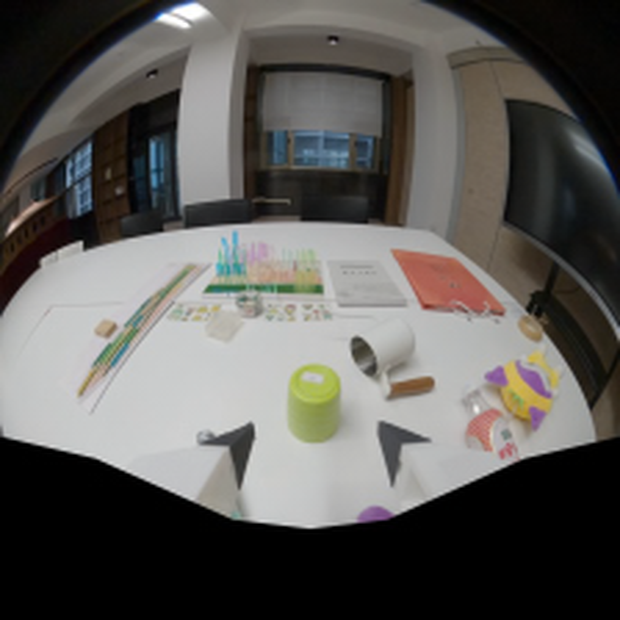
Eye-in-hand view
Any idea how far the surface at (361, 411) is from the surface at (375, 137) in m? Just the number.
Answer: 4.88
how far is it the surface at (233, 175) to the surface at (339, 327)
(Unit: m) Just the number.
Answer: 2.60
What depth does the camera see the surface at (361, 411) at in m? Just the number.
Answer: 0.33
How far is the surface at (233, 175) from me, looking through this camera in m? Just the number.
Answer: 2.34
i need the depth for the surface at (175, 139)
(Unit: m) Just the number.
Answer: 3.31
